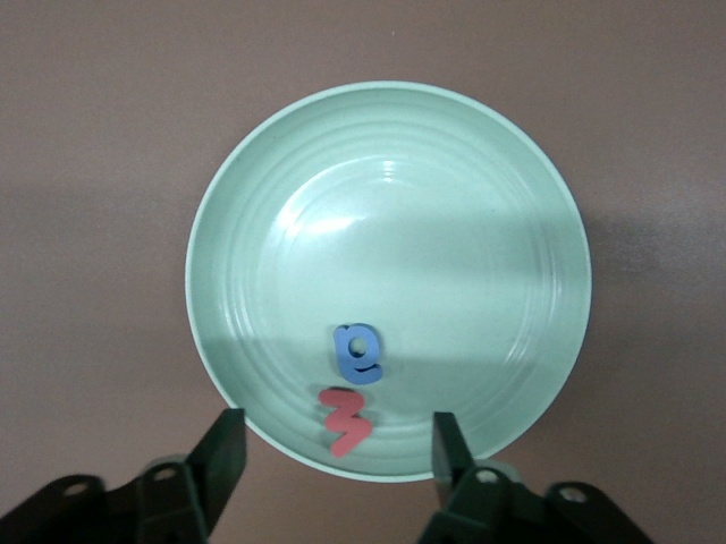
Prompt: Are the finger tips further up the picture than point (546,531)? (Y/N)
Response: Y.

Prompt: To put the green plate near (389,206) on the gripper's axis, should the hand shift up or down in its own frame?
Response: Up.

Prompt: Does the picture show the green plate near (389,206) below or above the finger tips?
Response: Above.

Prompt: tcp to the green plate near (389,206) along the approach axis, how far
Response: Approximately 3.0 inches.

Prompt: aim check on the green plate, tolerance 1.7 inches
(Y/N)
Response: N

